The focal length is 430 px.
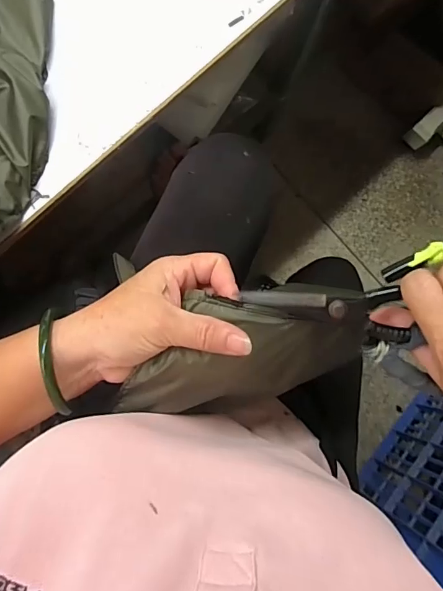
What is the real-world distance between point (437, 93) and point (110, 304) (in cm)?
109.2

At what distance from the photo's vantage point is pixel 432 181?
1210 mm

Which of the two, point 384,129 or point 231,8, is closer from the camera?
point 231,8

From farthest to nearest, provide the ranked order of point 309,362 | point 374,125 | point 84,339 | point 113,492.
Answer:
1. point 374,125
2. point 309,362
3. point 84,339
4. point 113,492

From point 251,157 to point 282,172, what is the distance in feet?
2.616

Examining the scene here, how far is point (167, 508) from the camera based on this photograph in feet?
0.848

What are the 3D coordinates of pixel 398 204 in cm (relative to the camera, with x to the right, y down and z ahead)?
(49.9, -26.9, 121.7)

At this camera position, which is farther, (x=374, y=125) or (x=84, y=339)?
(x=374, y=125)

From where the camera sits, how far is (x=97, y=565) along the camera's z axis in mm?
223

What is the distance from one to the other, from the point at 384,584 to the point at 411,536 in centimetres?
70.5

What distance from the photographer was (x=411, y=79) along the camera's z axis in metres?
1.024

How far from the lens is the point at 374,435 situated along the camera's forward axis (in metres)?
1.201

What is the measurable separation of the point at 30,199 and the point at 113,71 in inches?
6.38

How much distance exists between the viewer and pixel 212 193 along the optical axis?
473 millimetres

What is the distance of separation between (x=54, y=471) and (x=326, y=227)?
3.455 ft

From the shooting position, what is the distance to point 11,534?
222mm

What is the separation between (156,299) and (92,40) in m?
0.324

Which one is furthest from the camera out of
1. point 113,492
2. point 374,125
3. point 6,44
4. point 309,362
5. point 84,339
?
point 374,125

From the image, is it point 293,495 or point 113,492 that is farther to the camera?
point 293,495

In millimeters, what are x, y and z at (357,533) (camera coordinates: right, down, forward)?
(80, 138, 285)

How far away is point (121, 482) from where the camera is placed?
0.857 ft

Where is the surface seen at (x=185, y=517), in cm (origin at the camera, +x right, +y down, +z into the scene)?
(-2.1, 11.9, 25.8)

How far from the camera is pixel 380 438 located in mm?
1183
